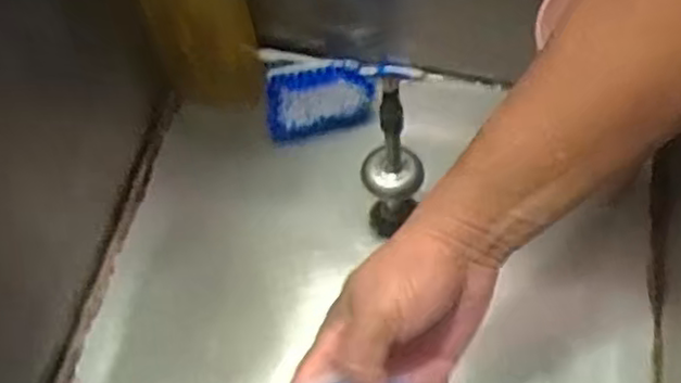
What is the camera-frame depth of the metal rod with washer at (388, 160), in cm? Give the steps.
Edge pixels: (380, 77), (406, 220)
Actual size parallel to the image plane: about 12.5 cm
Size in pixels = sqrt((406 - 380)^2 + (220 - 77)^2) = 145 px
Focal length: about 740 px
Depth = focal length * actual size / size in pixels = 740 * 12.5 / 145 = 63.8 cm
